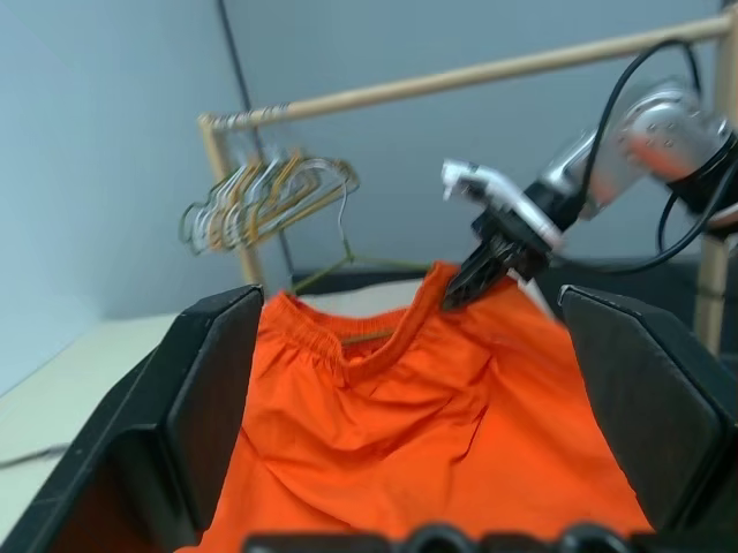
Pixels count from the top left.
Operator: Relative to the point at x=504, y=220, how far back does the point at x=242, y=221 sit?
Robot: 37.9 centimeters
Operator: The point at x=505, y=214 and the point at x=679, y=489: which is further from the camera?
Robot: the point at x=505, y=214
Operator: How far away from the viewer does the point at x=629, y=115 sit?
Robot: 32.7 centimeters
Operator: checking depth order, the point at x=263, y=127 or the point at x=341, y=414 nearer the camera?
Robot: the point at x=341, y=414
